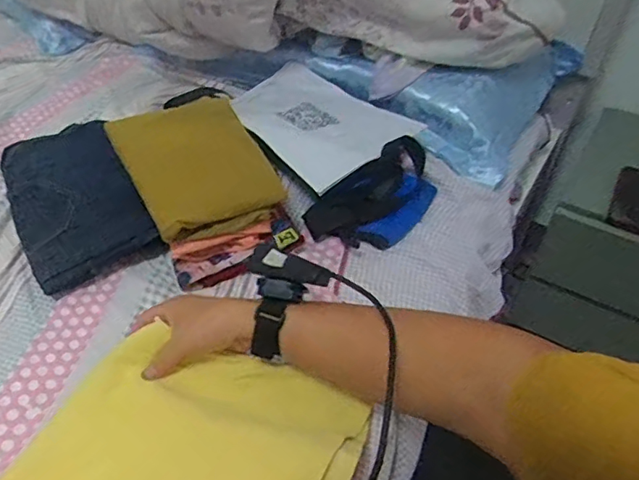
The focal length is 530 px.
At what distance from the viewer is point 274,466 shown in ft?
1.406

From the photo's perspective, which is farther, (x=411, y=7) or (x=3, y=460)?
(x=411, y=7)

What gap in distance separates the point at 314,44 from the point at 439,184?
0.310 meters

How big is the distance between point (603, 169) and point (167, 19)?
29.22 inches

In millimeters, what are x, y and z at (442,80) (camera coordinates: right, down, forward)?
(173, -224, 753)

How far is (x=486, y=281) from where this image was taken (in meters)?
0.655

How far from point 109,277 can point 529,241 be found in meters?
0.837

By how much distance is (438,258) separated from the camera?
0.652m

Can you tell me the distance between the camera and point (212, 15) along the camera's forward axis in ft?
2.454

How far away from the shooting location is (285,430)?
461 millimetres

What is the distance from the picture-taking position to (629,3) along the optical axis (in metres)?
0.585

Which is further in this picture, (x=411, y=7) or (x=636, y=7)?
(x=411, y=7)

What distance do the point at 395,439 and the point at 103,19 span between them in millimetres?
845

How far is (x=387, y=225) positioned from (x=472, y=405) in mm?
304

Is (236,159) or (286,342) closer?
(286,342)

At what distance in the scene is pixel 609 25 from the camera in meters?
0.676

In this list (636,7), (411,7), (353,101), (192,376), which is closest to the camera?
(192,376)

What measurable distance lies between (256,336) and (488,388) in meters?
0.198

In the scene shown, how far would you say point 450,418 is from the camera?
403 mm

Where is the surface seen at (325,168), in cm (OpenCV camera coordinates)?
(0.8, -9.2, 68.5)

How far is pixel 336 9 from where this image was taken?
2.453 feet

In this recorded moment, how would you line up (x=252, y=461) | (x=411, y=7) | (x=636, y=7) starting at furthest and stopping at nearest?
(x=411, y=7) → (x=636, y=7) → (x=252, y=461)

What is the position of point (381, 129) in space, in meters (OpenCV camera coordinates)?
(0.085, -0.151, 0.731)
